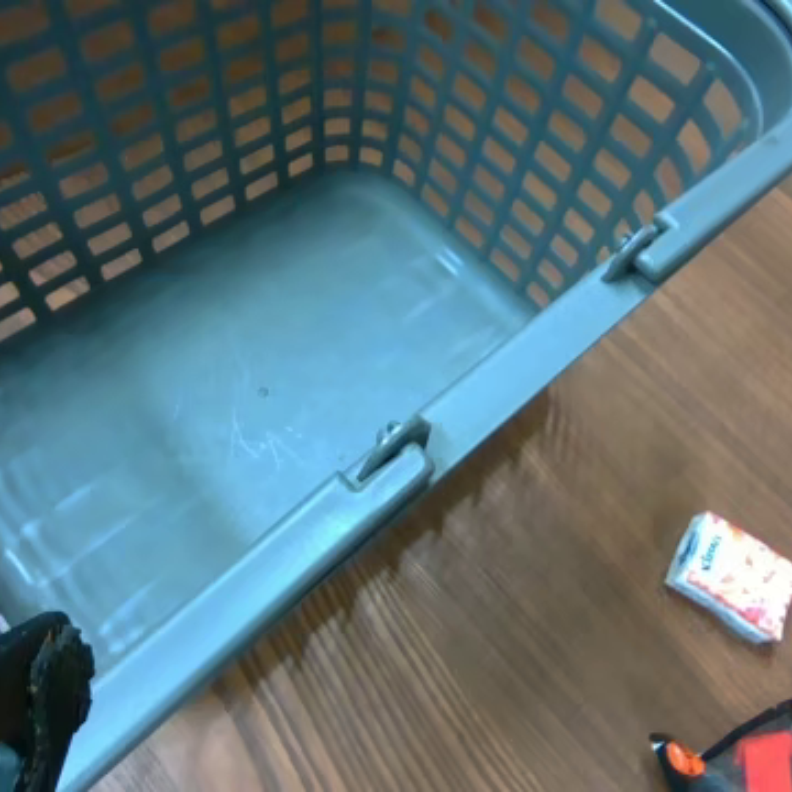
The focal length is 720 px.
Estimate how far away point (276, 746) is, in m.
0.384
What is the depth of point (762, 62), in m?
0.292
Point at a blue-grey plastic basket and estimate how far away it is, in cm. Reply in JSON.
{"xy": [185, 251], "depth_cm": 47.1}
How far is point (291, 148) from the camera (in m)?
0.485
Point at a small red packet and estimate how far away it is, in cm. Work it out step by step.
Location: (733, 575)
Edges: (712, 613), (763, 541)
Apparent span = √((763 - 712)² + (613 - 541)²) = 88 px
Physical span ≈ 5.6 cm
Depth = focal length × physical span / apparent span = 720 × 5.6 / 88 = 45.8 cm
